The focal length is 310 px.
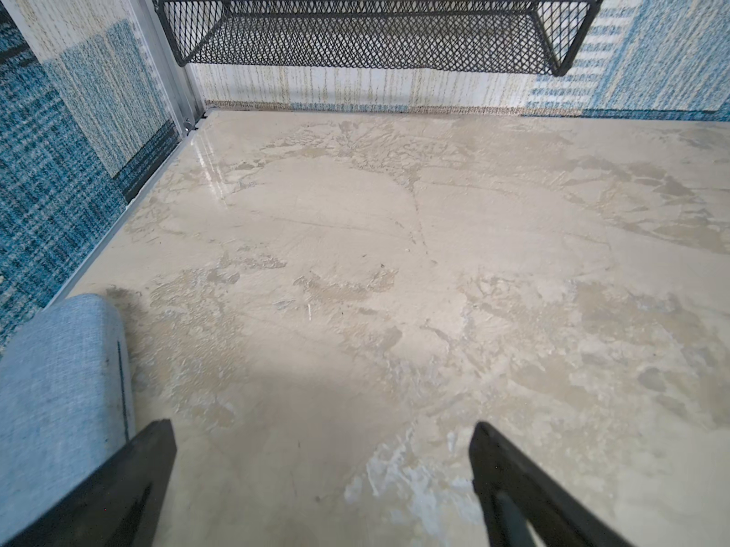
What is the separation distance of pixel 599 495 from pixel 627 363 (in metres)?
0.075

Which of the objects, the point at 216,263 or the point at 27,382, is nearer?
the point at 27,382

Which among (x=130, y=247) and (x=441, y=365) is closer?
(x=441, y=365)

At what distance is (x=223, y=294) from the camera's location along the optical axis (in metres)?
0.210

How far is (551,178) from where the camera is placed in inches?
12.01

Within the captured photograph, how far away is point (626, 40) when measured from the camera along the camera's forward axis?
0.356 m

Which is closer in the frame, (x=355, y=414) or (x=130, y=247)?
(x=355, y=414)

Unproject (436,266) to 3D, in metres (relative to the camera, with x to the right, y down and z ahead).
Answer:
(0.050, -0.005, 0.236)

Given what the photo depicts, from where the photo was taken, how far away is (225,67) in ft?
1.215

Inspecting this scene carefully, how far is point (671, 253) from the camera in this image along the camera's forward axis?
0.254 metres

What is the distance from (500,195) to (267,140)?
0.804ft

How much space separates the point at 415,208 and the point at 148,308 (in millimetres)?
223

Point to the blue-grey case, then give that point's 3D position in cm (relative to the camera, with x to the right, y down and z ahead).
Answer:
(54,402), at (-14.5, 5.7, 12.5)

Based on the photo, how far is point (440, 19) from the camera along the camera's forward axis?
0.313 meters

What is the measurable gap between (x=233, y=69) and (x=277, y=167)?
0.597 ft

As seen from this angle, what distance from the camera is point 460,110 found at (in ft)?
1.283

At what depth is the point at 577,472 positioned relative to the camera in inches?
6.53

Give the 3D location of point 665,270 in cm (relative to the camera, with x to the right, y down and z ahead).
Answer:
(20.3, -0.3, 24.5)
